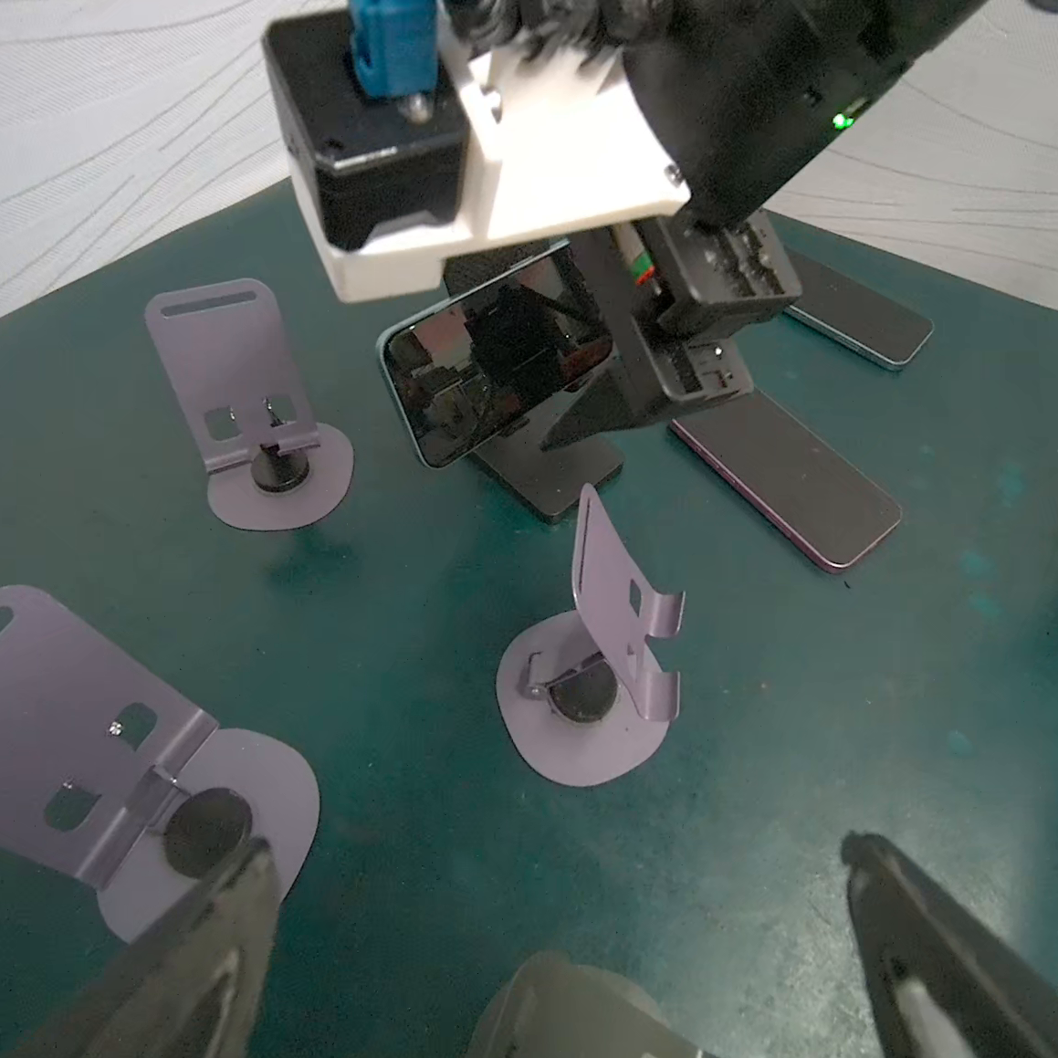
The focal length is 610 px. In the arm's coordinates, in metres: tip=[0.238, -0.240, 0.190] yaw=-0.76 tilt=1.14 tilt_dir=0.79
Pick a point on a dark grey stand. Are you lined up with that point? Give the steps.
Dark grey stand: at (577, 1025)
Going straight down, the gripper lands at: (540, 949)
Gap right in the picture ~ 0.010 m
Gap up in the picture ~ -0.014 m
Picture right, in the arm's axes = (cos(yaw), sin(yaw)) = (cos(-0.76), sin(-0.76)) = (0.725, -0.689)
Picture up, in the arm's axes = (-sin(yaw), cos(yaw)) = (0.689, 0.725)
Move = gap right * picture right + gap up * picture up = 0.010 * (0.725, -0.689) + (-0.014) * (0.689, 0.725) = (-0.002, -0.017) m
Goal = tip + move = (0.238, -0.240) + (-0.002, -0.017) = (0.236, -0.257) m
Length of the move = sqrt((-0.002)**2 + (-0.017)**2) = 0.017 m
Lined up (within 0.02 m)? 0.017 < 0.02, so yes
